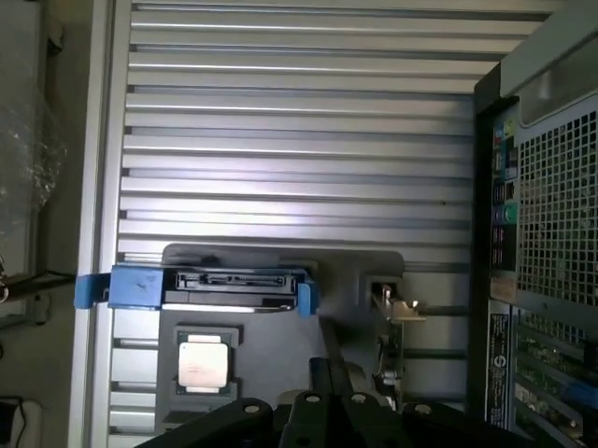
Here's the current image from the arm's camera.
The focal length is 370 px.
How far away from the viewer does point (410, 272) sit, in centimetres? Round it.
34

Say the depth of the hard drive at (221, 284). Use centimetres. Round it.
18

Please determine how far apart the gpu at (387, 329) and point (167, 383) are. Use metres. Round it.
0.20

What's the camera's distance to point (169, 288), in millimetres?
184

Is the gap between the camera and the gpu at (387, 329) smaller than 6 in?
no

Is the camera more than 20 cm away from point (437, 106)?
yes

